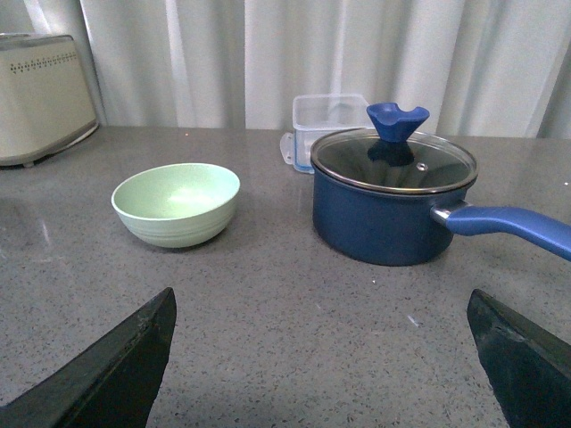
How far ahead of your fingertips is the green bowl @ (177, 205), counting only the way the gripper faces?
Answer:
11.9 inches
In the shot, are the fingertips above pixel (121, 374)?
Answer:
yes
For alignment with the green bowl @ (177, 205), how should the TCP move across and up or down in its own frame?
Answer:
5.5 inches to the left; 5.2 inches down
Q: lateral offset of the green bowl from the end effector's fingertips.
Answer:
5.5 inches to the left
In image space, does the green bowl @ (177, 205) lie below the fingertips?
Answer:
no
